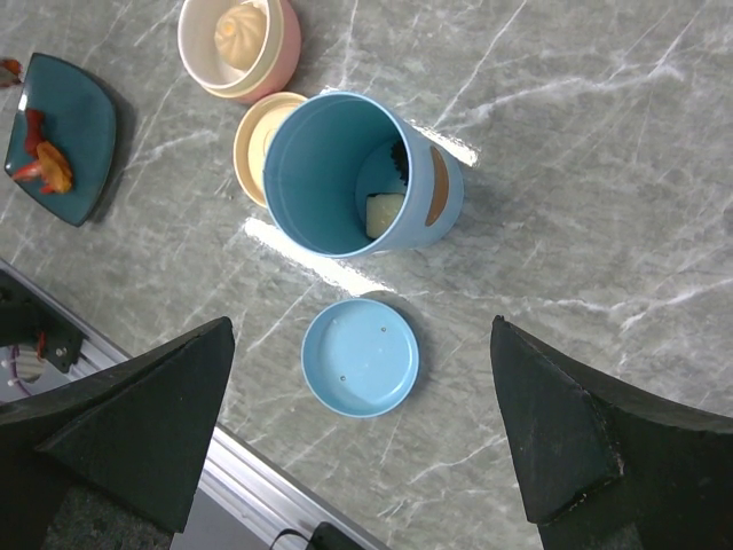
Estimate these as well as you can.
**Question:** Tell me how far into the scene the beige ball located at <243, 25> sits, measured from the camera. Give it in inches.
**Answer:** It's roughly 16.6 in from the lens.

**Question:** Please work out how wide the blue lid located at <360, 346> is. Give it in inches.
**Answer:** Roughly 4.4 in.

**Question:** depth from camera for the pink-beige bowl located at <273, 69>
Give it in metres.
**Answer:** Roughly 0.423 m.

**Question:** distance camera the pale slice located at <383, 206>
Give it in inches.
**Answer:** Somewhere near 16.0 in.

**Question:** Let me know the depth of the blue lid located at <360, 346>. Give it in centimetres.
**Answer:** It's roughly 44.7 cm from the lens.

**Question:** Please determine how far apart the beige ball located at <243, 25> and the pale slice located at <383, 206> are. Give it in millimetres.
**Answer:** Roughly 218 mm.

